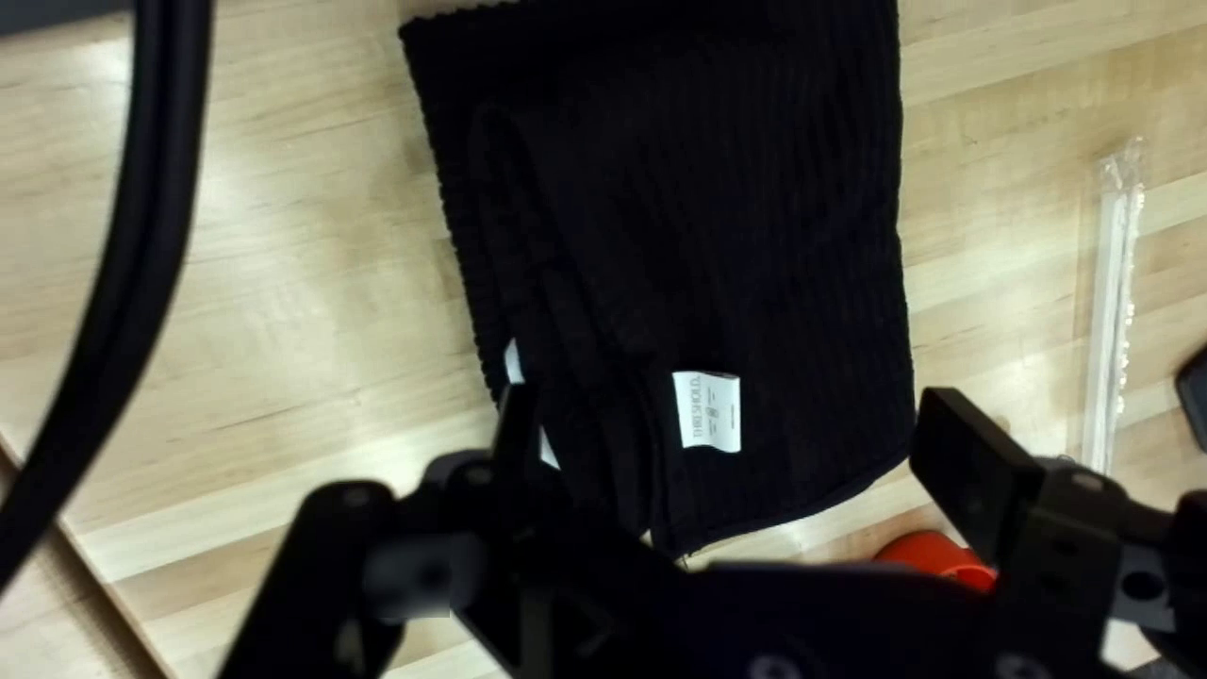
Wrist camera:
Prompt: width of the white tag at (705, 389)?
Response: around 0.027 metres

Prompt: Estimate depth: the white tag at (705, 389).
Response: around 0.290 metres

